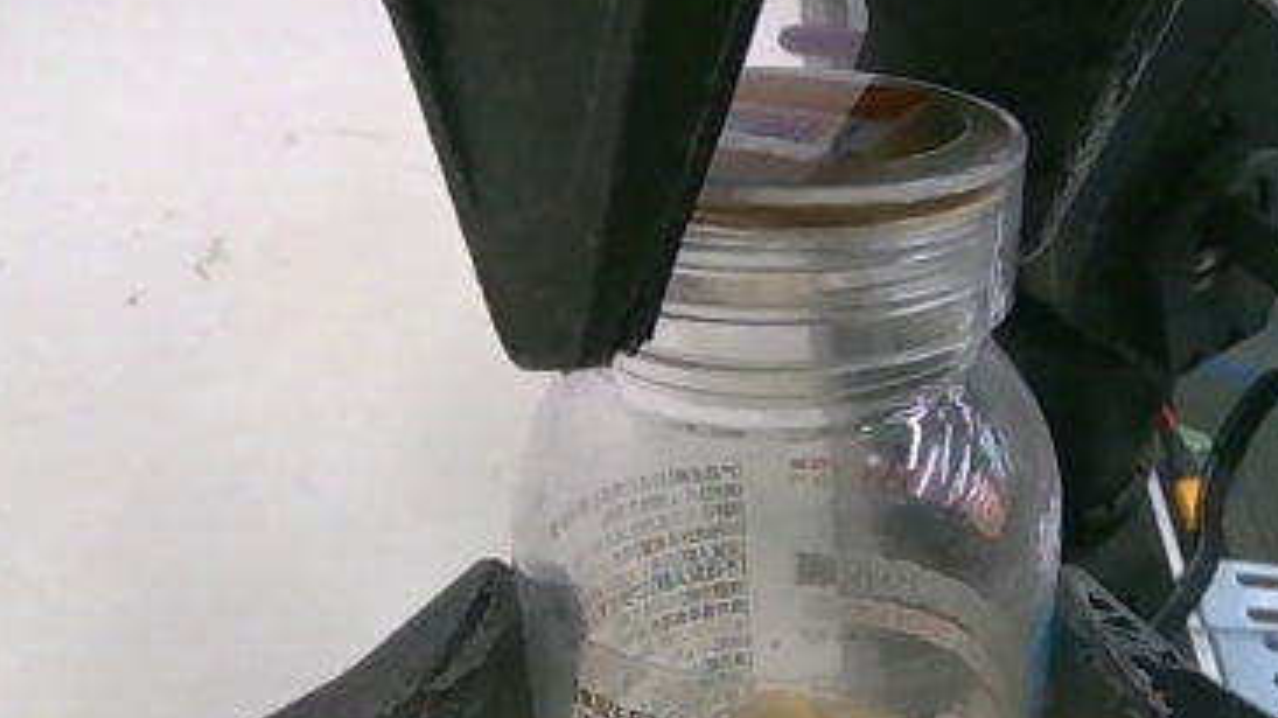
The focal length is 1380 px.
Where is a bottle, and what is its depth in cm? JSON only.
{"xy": [789, 516], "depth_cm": 10.5}
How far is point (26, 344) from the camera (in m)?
0.340
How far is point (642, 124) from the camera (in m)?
0.079
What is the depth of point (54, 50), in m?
0.431
